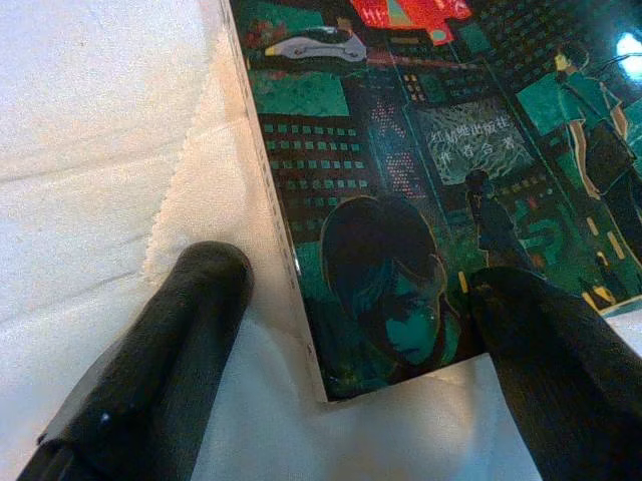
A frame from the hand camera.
Camera distance of the surface at (x=252, y=184)?
A) 2in
B) 16in
C) 4in
D) 8in
C)
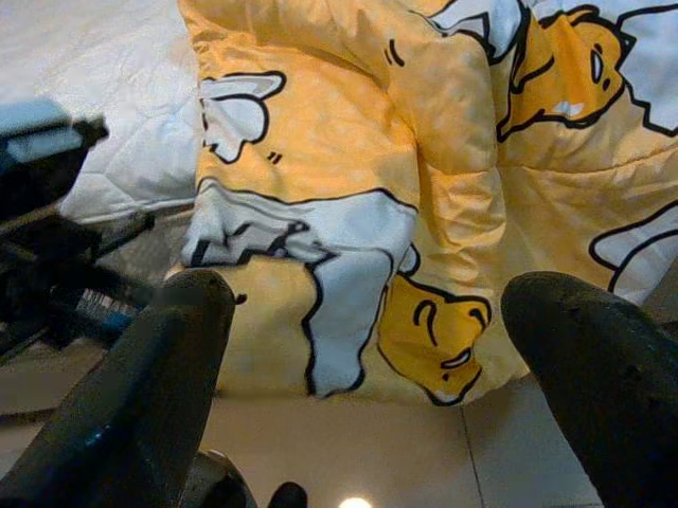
Camera distance of the surface at (x=407, y=15)?
A) 14in
B) 8in
A)
